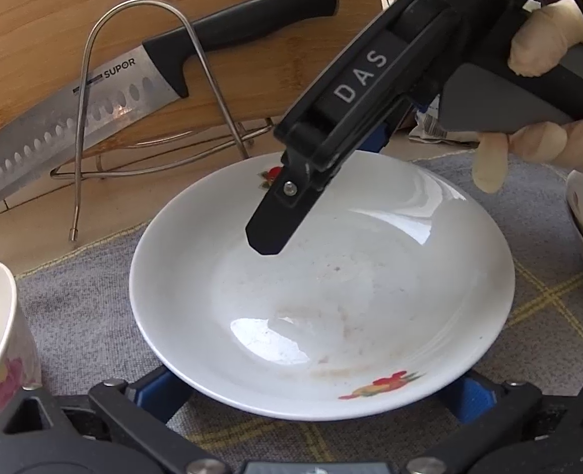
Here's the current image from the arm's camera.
(1) Which is farther away in this picture, point [127, 331] or point [188, 152]?
A: point [127, 331]
B: point [188, 152]
Solution: B
(2) Estimate the true distance between point [71, 7] and the grey-clothed bench near [78, 293].
A: 20.1 cm
B: 9.3 cm
Solution: A
(3) If I'm looking through this camera, how far away is point [94, 278]?
A: 20.8 cm
B: 32.2 cm
C: 49.8 cm
D: 77.1 cm
Solution: A
(4) Taking 9 cm as the threshold, is the grey-clothed bench near [78, 293] beyond it from the camera?
A: Yes
B: No
Solution: A
(5) Is point [71, 7] located more distant from the camera compared to point [547, 385]?
A: Yes
B: No
Solution: A
(6) distance point [547, 385] and point [188, 152]
A: 32.3 cm
B: 20.4 cm
Solution: A
(7) If I'm looking through this camera, how far away is point [423, 218]?
A: 10.2 cm
B: 18.9 cm
Solution: B
(8) Tell me how far into the scene point [72, 52] sits, measured from the camera.
A: 10.2 cm
B: 20.8 cm
Solution: B
